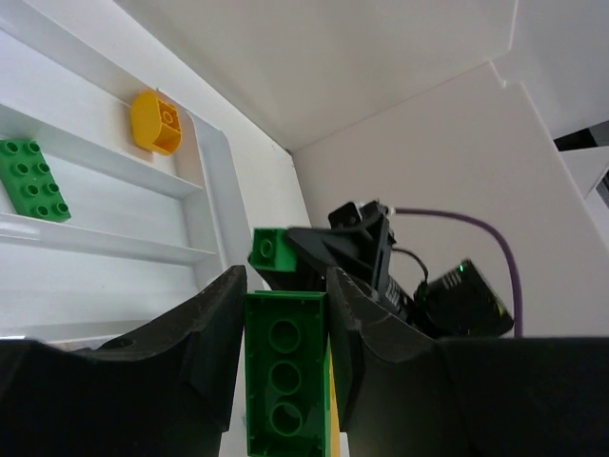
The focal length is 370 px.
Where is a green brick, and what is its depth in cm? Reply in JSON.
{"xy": [286, 337], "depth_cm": 12.7}
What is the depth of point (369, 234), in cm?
34.5
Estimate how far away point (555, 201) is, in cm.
72.9
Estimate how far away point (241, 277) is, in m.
0.13
